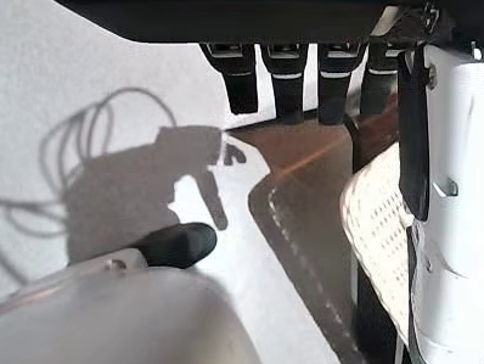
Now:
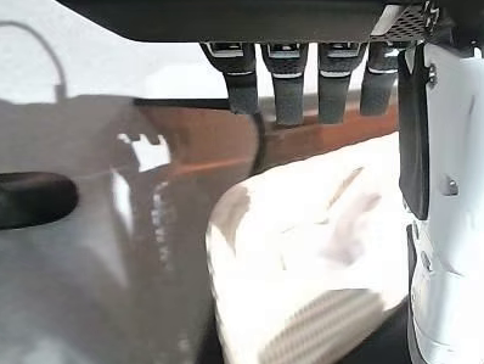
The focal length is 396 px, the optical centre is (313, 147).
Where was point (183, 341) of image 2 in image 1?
[337, 316]
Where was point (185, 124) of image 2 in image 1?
[272, 134]
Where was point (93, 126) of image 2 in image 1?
[202, 163]
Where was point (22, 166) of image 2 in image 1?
[164, 214]
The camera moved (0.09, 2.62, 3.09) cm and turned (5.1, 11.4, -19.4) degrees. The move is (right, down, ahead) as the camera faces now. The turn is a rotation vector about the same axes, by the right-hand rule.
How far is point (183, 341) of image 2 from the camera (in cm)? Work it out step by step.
Same point in image 1: (337, 316)
Lens distortion: small
With the camera's turn undone = (337, 316) rotated by (-5.1, -11.4, 19.4) degrees = (191, 348)
Shift in x = 191 - 183 = 8 px, too small to triangulate
Depth ≈ 56.5 cm
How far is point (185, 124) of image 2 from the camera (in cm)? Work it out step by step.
Same point in image 1: (272, 134)
Lens distortion: small
With the camera's turn undone = (272, 134) rotated by (-5.1, -11.4, 19.4) degrees = (192, 142)
Shift in y = 142 - 124 = 18 px
Pixels from centre = 142 - 147 = -5 px
Depth = (focal length * move down - pixels from centre * move ahead) / shift = (396 * 2.62 - (-5) * 3.09) / 18 = (1037.52 - (-15.45)) / 18 = 1052.97 / 18 = 58.5 cm
